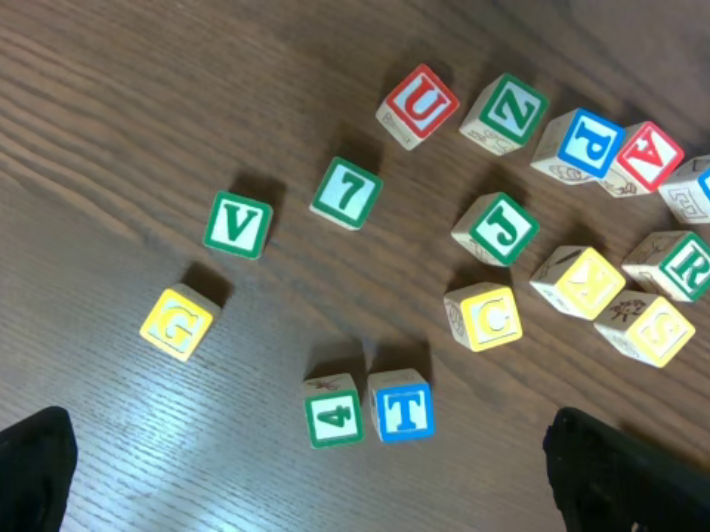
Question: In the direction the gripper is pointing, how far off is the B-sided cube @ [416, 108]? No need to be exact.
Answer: 20 centimetres

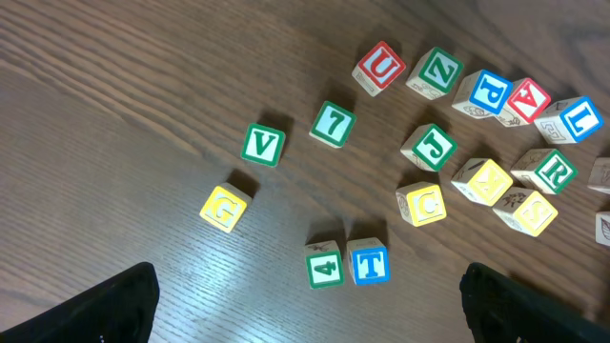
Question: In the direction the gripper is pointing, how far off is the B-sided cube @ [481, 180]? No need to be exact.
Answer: 16 centimetres

